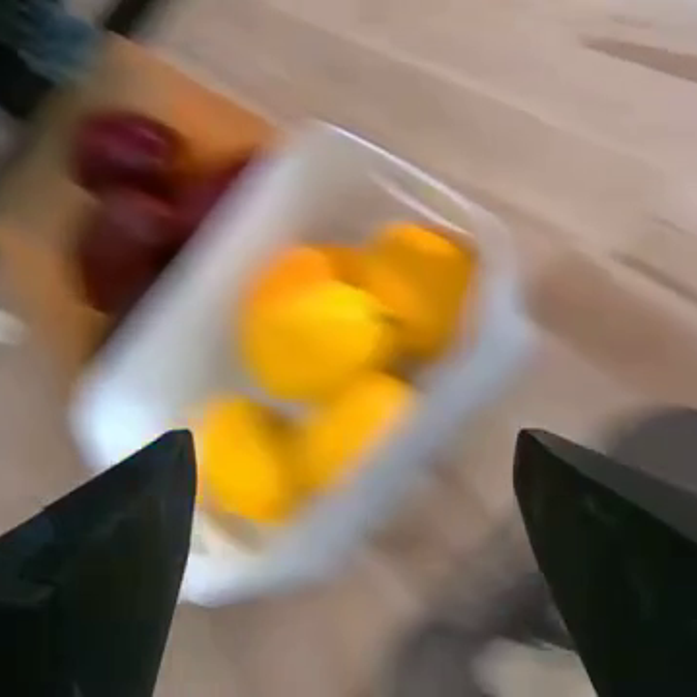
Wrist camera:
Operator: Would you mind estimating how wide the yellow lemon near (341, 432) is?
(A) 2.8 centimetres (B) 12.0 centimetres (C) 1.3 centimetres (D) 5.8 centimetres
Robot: (A)
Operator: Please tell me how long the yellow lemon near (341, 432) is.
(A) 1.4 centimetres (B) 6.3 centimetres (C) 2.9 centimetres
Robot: (B)
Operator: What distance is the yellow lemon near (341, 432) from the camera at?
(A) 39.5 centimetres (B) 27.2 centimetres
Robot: (B)
